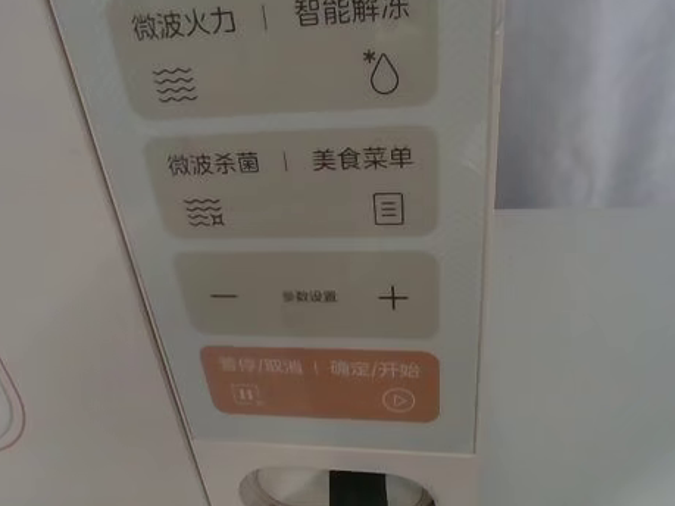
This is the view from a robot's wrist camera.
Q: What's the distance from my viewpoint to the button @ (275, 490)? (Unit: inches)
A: Around 6.7 inches.
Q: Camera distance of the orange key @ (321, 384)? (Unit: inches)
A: Around 5.6 inches.
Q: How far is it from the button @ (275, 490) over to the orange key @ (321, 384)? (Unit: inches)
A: Around 2.0 inches.
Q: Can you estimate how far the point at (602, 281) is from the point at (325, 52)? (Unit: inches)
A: Around 10.6 inches.
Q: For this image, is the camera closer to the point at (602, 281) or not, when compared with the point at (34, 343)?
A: No.
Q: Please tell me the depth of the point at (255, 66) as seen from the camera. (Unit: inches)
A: Around 4.2 inches.
